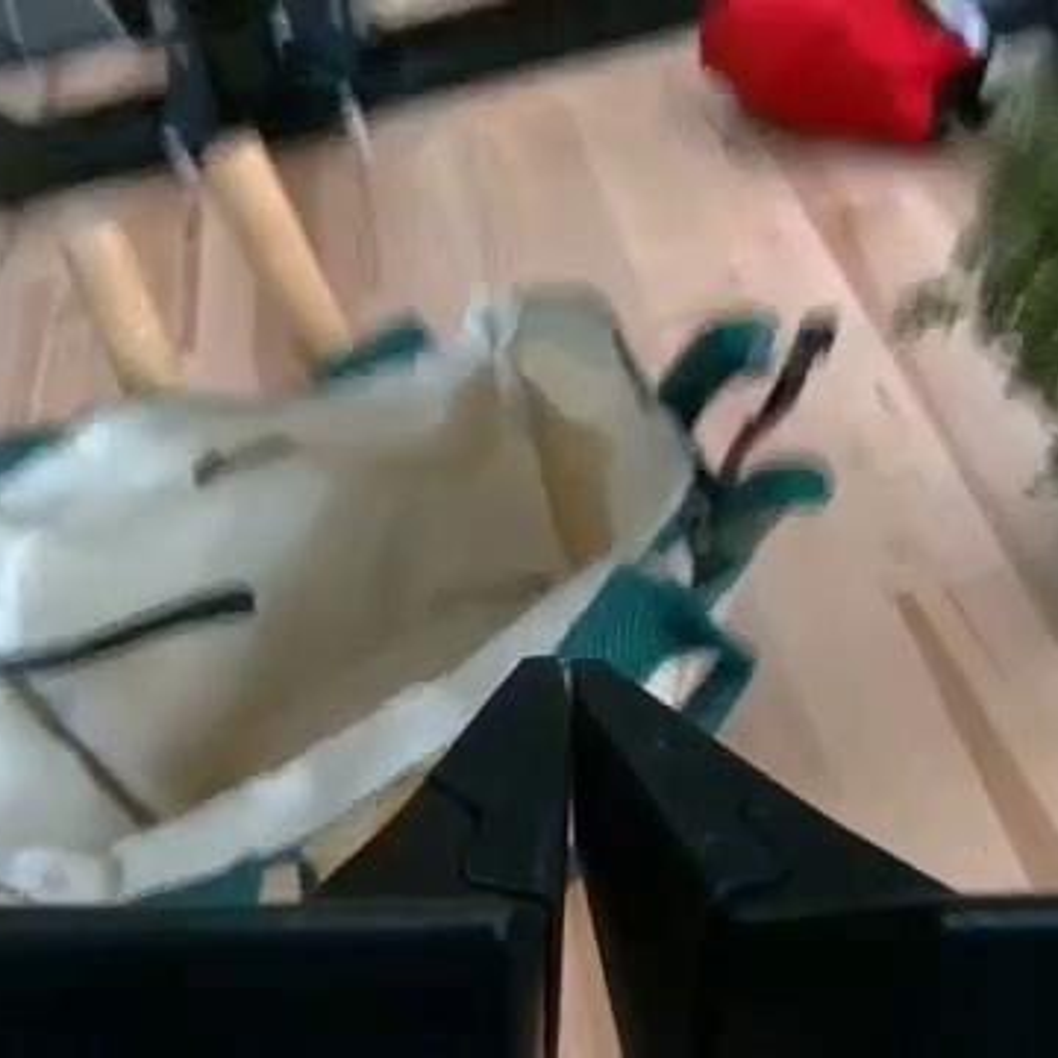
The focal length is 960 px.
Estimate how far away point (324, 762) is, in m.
0.191
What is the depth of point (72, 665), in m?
0.241
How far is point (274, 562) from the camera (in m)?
0.272
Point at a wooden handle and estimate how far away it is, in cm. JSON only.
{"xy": [239, 166], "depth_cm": 24.3}
